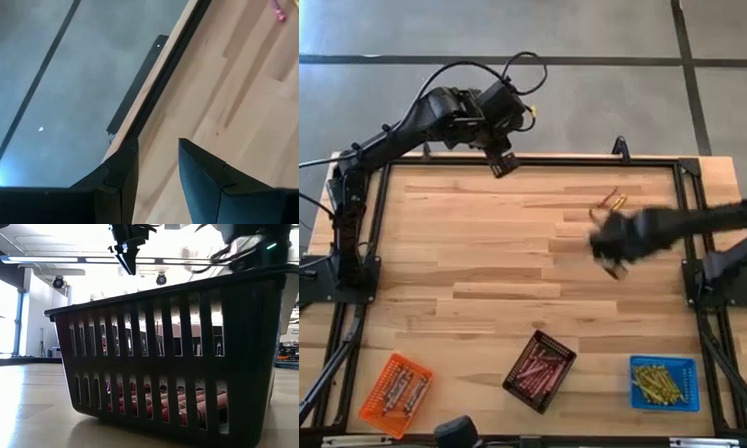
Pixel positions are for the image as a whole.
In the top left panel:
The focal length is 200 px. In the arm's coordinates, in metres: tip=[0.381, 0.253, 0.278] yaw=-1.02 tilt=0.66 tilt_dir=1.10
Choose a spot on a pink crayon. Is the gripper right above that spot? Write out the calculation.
Pink crayon: pixel (278, 11)
Spot straight below the gripper: (206, 153)
Offset right in the picture ≈ 0.140 m
Offset up in the picture ≈ 0.247 m
Picture right, in the arm's axes = (cos(yaw), sin(yaw)) = (cos(-1.02), sin(-1.02)) = (0.523, -0.852)
Picture up, in the arm's axes = (-sin(yaw), cos(yaw)) = (0.852, 0.523)
Move = offset right × picture right + offset up × picture up = 0.140 × (0.523, -0.852) + 0.247 × (0.852, 0.523) = (0.284, 0.010) m
Goal = tip + move = (0.381, 0.253) + (0.284, 0.010) = (0.665, 0.263) m
Length of the move = √(0.284² + 0.010²) = 0.284 m
Lined up (within 0.02 m)? 0.284 ≥ 0.02, so no
